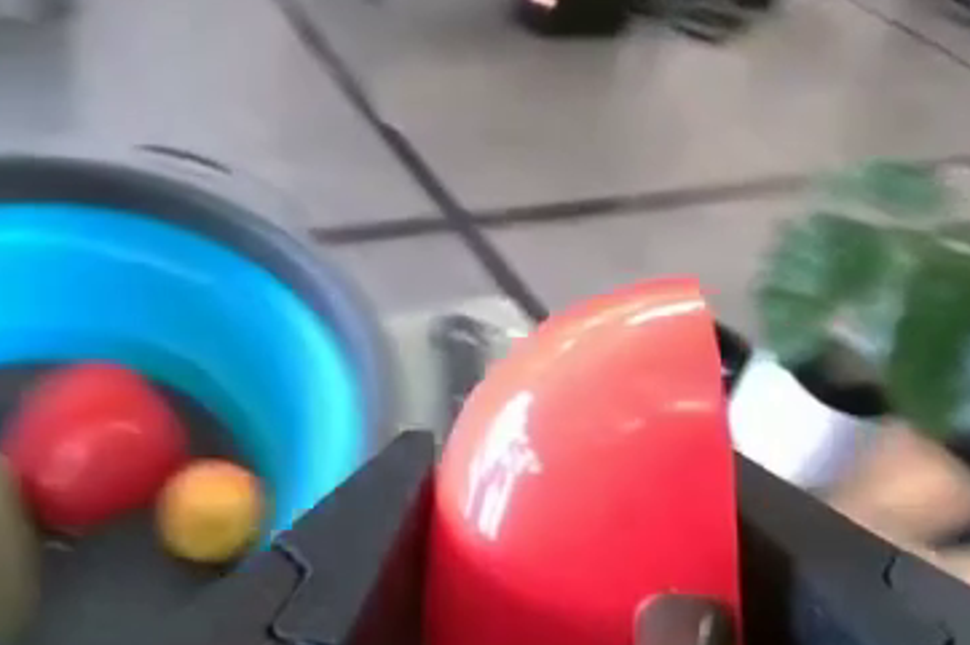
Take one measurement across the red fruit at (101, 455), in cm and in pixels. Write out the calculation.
Physical size: about 5.3 cm
Opposite edges: (58, 370), (128, 508)
Apparent size = sqrt((128 - 58)^2 + (508 - 370)^2) = 155 px
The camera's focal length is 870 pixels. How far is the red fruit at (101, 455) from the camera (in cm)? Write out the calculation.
Depth = focal length * physical size / apparent size = 870 * 5.3 / 155 = 29.7 cm
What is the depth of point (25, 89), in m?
2.381
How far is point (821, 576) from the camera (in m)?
0.069
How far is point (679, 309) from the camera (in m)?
0.082
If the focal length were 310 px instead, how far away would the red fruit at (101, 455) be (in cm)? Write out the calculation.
Depth = focal length * physical size / apparent size = 310 * 5.3 / 155 = 10.6 cm
